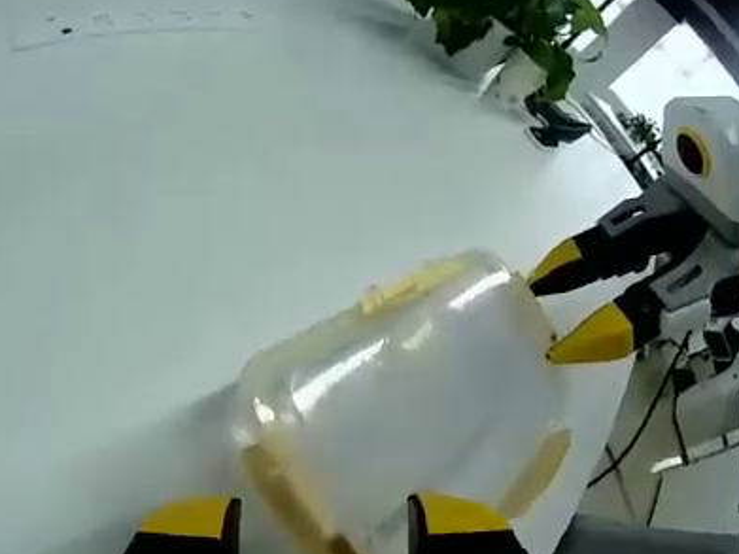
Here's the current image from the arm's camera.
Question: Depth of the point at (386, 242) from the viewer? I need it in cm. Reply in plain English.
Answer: Somewhere near 29.6 centimeters.

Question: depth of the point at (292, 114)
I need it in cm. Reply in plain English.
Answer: Close to 31.7 centimeters.

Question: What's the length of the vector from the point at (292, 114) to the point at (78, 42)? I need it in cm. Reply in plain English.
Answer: Roughly 21.3 centimeters in a straight line.

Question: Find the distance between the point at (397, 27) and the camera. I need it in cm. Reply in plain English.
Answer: 61.6 centimeters from the camera.

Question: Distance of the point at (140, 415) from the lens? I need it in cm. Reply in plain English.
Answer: Estimated at 15.0 centimeters.

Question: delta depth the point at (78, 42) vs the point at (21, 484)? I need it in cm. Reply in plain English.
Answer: The point at (78, 42) sits 13.2 centimeters further back.

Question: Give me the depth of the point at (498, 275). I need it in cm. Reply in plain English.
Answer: 21.2 centimeters.

